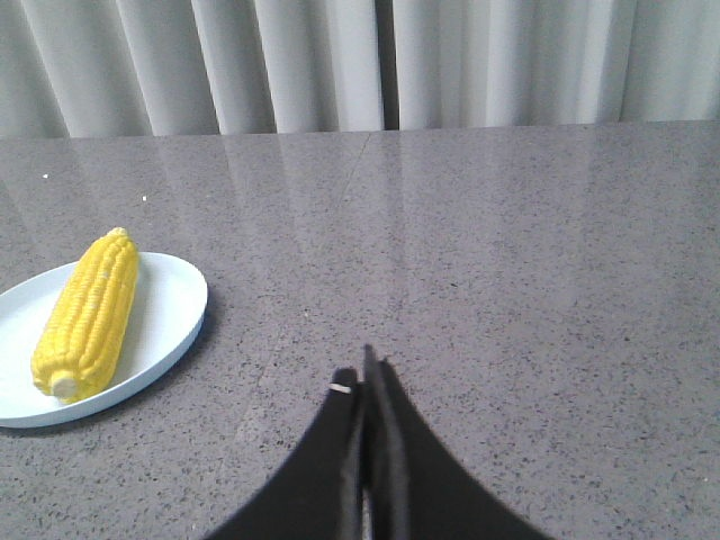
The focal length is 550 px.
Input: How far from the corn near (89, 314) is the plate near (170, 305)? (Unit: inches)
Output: Approximately 2.9in.
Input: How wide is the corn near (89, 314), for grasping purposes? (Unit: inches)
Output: Approximately 1.9in.
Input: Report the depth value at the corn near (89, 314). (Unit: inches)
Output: Approximately 14.7in.
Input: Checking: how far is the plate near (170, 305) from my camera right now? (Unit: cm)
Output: Approximately 44.0cm.
